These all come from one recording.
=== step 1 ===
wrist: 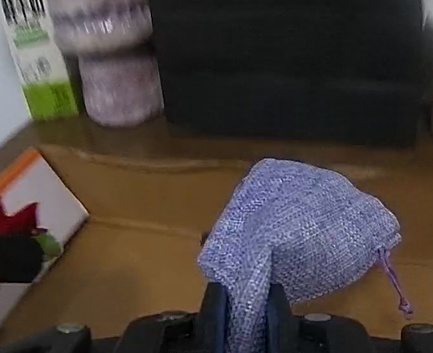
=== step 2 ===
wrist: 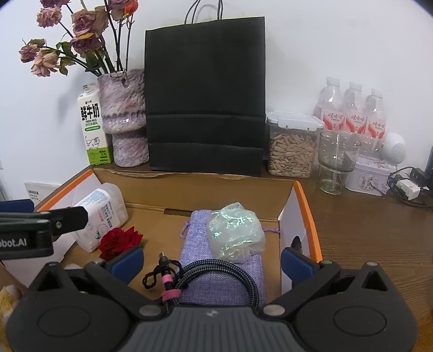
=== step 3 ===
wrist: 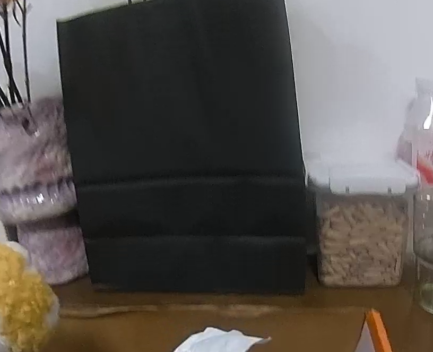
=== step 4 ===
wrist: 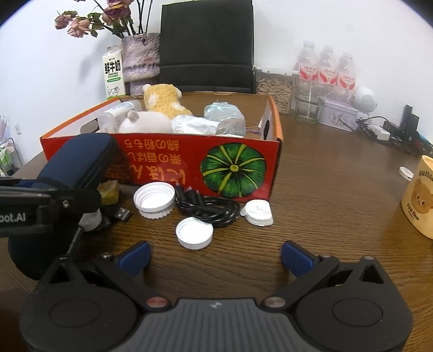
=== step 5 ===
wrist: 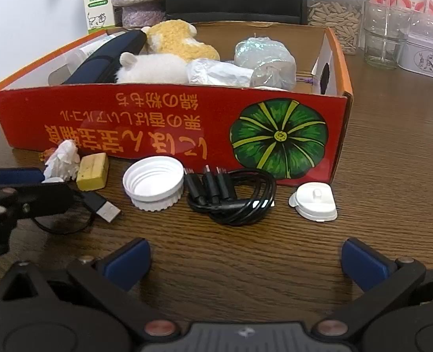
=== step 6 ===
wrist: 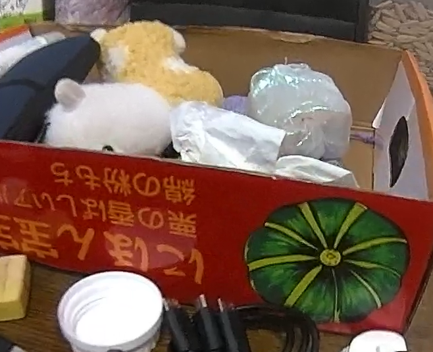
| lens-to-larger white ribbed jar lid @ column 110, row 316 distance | 17.8 cm |
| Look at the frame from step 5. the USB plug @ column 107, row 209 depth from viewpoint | 17.9 cm |
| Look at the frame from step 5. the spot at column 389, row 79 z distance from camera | 36.0 cm |
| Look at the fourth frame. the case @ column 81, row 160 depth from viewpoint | 13.8 cm |
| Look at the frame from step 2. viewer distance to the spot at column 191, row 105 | 40.7 cm |
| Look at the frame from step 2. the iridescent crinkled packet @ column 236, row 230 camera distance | 20.5 cm |
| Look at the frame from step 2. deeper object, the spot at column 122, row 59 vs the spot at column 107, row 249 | The spot at column 122, row 59 |
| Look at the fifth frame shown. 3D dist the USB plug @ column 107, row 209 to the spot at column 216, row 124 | 8.8 cm |
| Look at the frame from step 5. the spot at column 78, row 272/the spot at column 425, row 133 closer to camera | The spot at column 78, row 272 |
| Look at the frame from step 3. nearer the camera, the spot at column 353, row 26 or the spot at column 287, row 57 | The spot at column 287, row 57 |
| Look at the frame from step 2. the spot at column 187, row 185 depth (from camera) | 29.8 cm |
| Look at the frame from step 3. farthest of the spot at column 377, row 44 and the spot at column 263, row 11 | The spot at column 377, row 44 |
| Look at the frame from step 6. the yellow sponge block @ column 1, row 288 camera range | 19.4 cm |
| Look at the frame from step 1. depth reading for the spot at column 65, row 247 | 36.4 cm |
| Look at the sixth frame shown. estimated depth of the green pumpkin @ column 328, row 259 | 16.9 cm |
